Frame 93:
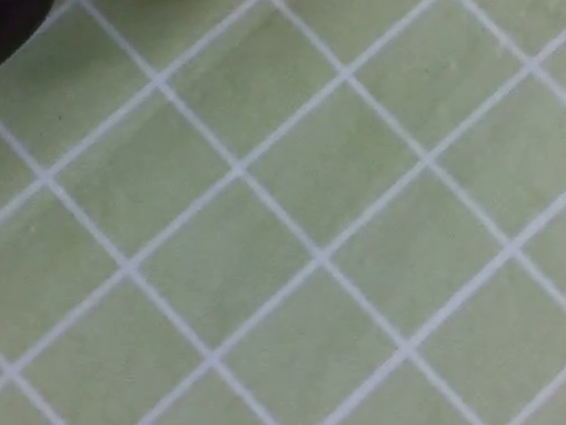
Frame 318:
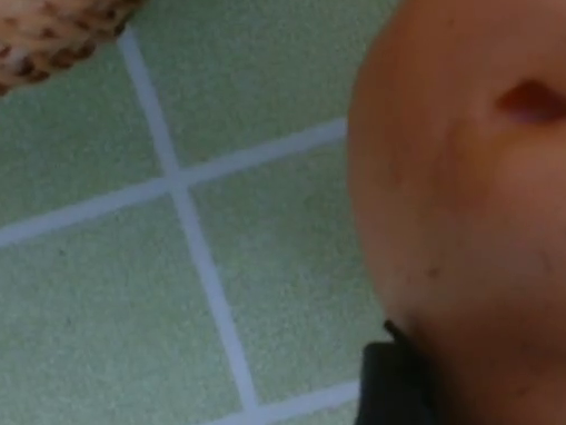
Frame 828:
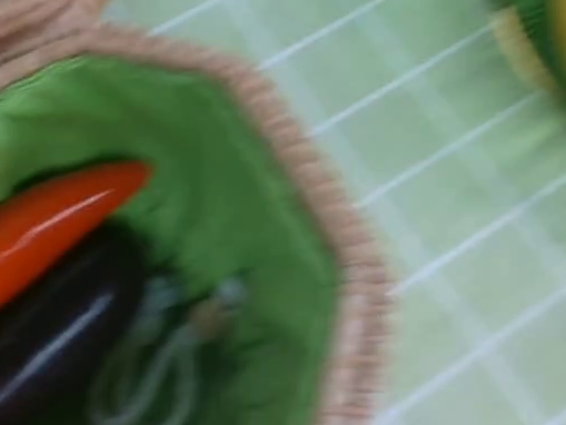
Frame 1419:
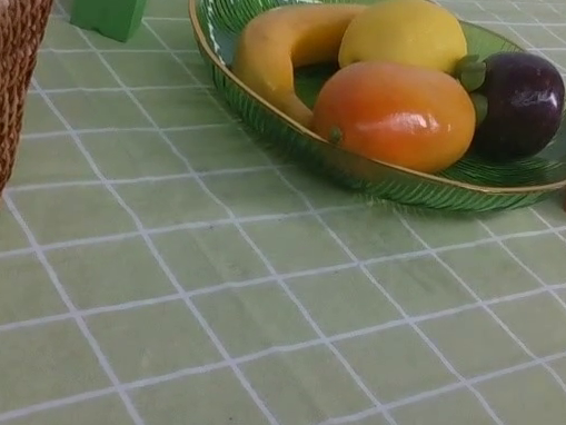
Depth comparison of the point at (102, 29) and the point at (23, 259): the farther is the point at (102, 29).
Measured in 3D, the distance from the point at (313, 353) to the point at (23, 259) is 12.2 cm.
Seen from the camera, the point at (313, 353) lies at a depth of 40.8 cm.
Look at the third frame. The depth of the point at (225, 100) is 31.2 cm.
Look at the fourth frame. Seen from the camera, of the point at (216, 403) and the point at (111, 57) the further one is the point at (111, 57).
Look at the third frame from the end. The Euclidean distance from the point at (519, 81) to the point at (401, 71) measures 1.2 cm.
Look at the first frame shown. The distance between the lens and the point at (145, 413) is 31.0 cm.
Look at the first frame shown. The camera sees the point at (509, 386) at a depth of 31.7 cm.
